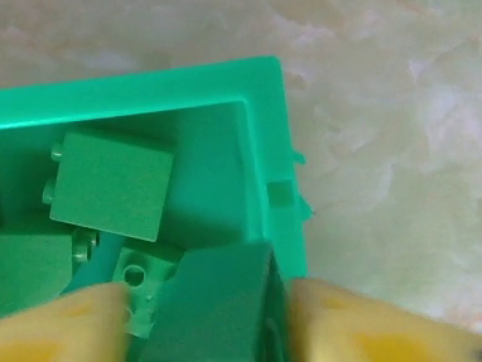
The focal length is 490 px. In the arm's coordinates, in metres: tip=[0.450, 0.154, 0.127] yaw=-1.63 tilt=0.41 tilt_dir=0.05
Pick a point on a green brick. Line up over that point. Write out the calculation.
Green brick: pixel (218, 307)
Spot straight below the gripper: (206, 304)
Gap right in the picture ≈ 0.003 m
Gap up in the picture ≈ 0.004 m
Picture right, in the arm's axes = (cos(yaw), sin(yaw)) = (cos(-1.63), sin(-1.63)) = (-0.059, -0.998)
Picture up, in the arm's axes = (-sin(yaw), cos(yaw)) = (0.998, -0.059)
Move = gap right × picture right + gap up × picture up = 0.003 × (-0.059, -0.998) + 0.004 × (0.998, -0.059) = (0.004, -0.003) m
Goal = tip + move = (0.450, 0.154) + (0.004, -0.003) = (0.454, 0.151) m
Distance to move = √(0.004² + (-0.003)²) = 0.005 m
Lined up before the move (within 0.02 m)? 0.005 < 0.02, so yes
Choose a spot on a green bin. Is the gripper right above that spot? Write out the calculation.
Green bin: pixel (43, 111)
Spot straight below the gripper: (206, 304)
Gap right in the picture ≈ -0.041 m
Gap up in the picture ≈ 0.037 m
Picture right, in the arm's axes = (cos(yaw), sin(yaw)) = (cos(-1.63), sin(-1.63)) = (-0.059, -0.998)
Picture up, in the arm's axes = (-sin(yaw), cos(yaw)) = (0.998, -0.059)
Move = gap right × picture right + gap up × picture up = -0.041 × (-0.059, -0.998) + 0.037 × (0.998, -0.059) = (0.039, 0.039) m
Goal = tip + move = (0.450, 0.154) + (0.039, 0.039) = (0.489, 0.193) m
Distance to move = √(0.039² + 0.039²) = 0.055 m
Lined up (within 0.02 m)? 0.055 ≥ 0.02, so no
